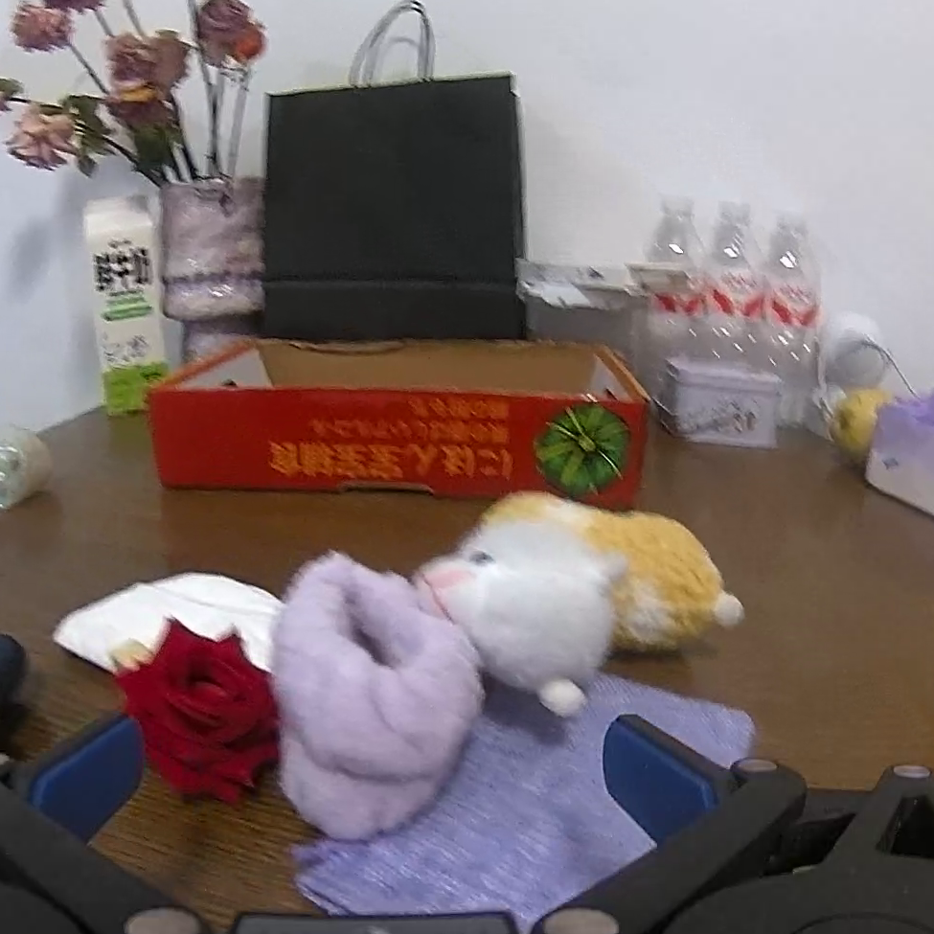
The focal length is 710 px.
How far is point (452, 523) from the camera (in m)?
0.417
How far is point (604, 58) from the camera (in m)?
0.580
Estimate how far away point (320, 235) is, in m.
0.641
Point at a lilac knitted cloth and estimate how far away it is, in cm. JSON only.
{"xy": [525, 826], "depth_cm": 19.3}
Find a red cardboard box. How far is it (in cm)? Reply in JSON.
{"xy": [423, 416], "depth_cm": 43.2}
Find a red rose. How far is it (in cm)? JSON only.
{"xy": [200, 700], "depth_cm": 20.5}
